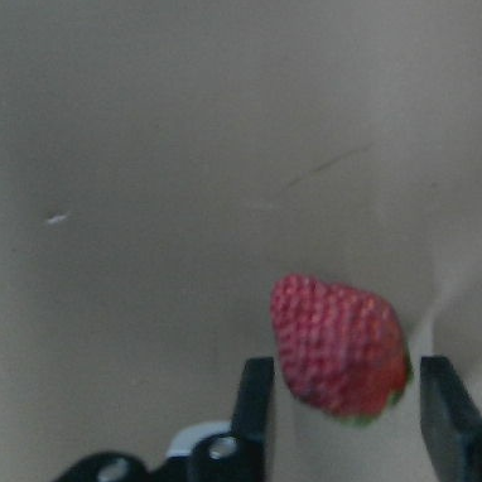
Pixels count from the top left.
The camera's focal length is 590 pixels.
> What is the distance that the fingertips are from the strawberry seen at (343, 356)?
27 mm
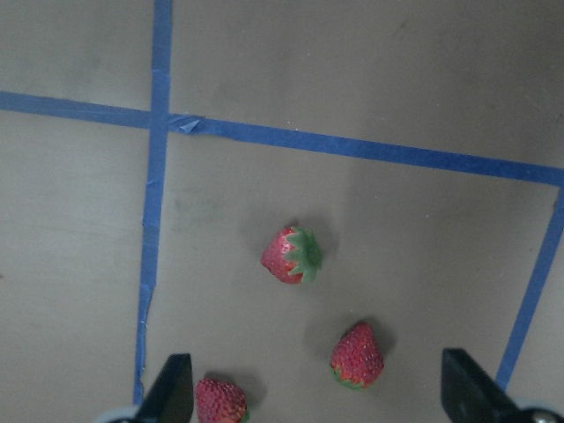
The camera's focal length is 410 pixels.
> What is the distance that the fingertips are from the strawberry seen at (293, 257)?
67 mm
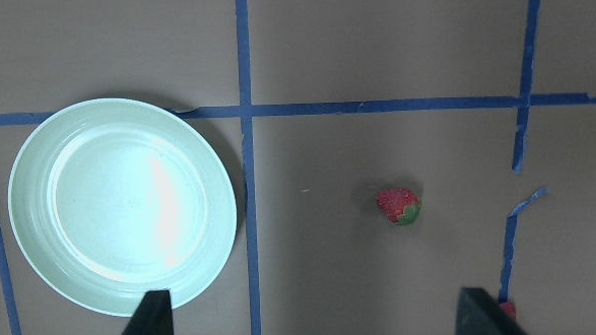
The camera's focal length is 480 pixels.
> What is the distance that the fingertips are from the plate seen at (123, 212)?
310 mm
